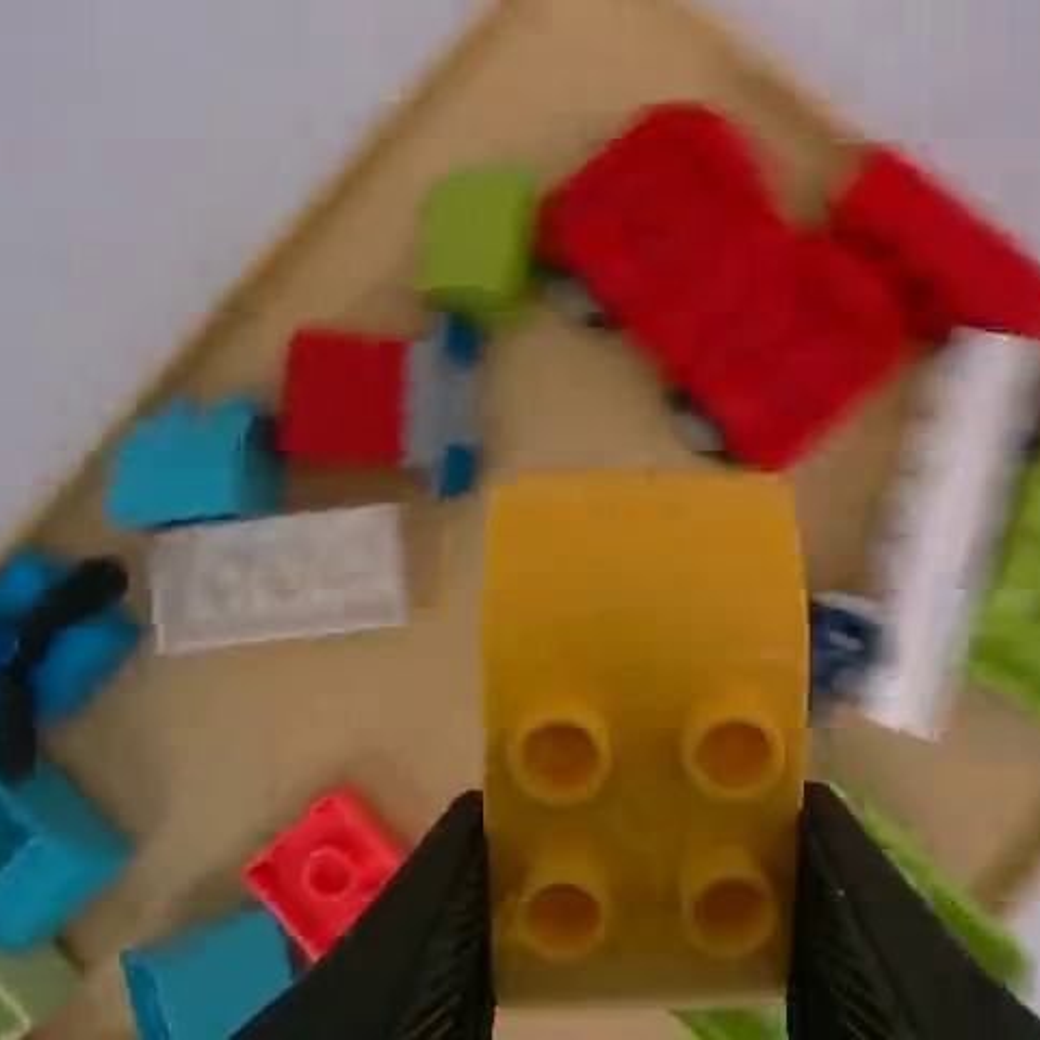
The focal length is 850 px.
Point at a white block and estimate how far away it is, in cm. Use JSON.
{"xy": [302, 575], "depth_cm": 21.8}
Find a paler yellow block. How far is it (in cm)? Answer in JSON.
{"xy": [644, 594], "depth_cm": 8.1}
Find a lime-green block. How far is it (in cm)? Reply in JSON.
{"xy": [479, 211], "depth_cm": 20.9}
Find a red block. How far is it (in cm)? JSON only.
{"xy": [326, 867], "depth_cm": 21.8}
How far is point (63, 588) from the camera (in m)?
0.209
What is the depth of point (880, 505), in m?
0.231
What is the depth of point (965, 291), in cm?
20.5
